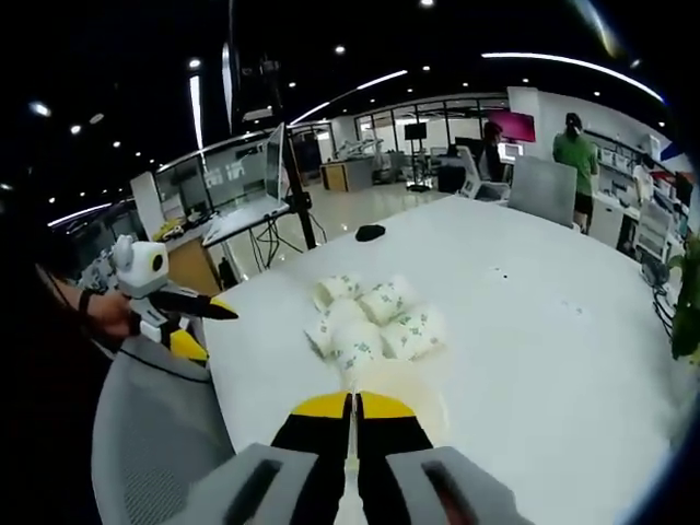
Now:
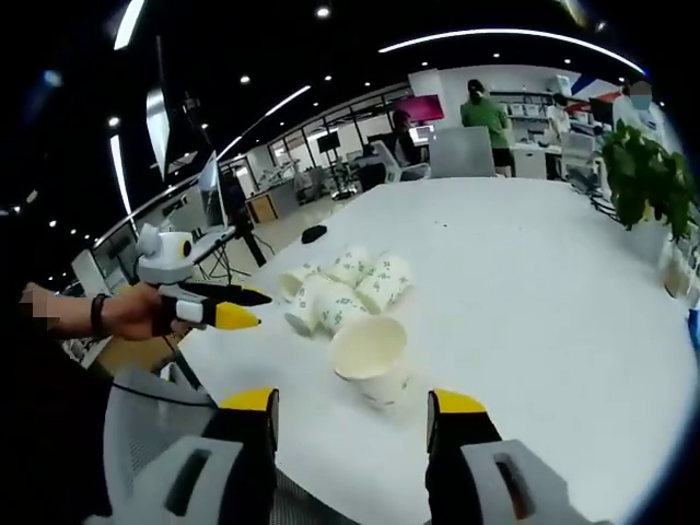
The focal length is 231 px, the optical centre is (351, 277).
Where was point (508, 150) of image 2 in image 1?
[590, 198]
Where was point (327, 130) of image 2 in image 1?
[417, 119]
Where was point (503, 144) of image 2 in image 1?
[587, 191]
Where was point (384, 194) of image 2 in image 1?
[454, 210]
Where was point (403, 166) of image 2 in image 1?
[483, 180]
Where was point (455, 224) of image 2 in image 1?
[515, 279]
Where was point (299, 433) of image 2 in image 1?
hidden
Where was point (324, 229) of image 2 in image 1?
[382, 230]
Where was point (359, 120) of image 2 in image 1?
[450, 118]
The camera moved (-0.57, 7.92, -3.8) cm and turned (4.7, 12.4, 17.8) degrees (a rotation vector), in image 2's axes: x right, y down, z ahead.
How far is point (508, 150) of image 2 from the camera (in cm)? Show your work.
Same point in image 1: (590, 198)
Lens distortion: too large to triangulate
Depth ~ 159.6 cm
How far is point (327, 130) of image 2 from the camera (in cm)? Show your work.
Same point in image 1: (417, 119)
Lens distortion: too large to triangulate
Depth ~ 452.6 cm
